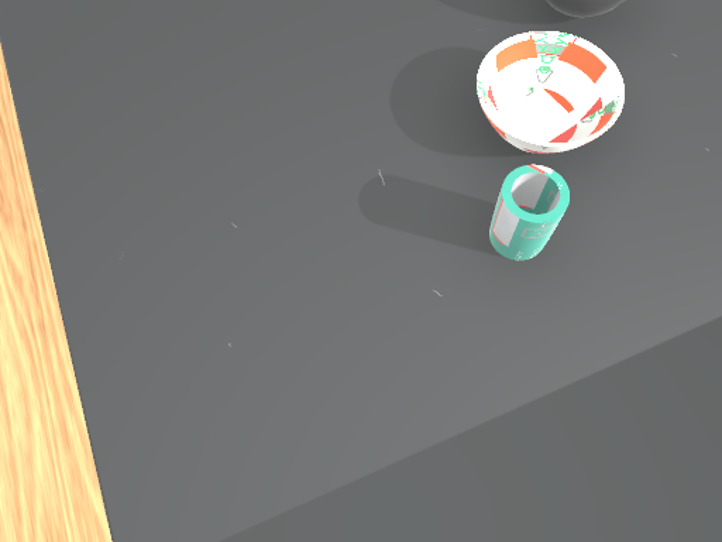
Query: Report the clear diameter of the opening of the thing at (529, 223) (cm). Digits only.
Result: 2.3
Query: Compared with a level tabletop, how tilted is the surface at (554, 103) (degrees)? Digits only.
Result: 0
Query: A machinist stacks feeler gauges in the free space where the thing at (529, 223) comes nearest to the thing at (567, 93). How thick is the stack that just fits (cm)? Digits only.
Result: 2.3
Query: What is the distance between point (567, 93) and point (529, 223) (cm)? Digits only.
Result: 12.2
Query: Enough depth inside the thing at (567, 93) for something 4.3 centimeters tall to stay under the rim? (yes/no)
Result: No
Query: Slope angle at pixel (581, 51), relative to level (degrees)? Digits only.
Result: 68
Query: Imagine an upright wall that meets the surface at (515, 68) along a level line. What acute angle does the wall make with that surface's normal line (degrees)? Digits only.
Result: 60
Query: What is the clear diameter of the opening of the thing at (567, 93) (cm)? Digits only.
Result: 7.6
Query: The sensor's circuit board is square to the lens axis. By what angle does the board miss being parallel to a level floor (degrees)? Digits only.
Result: 23
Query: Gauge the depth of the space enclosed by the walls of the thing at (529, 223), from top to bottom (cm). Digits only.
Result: 4.1
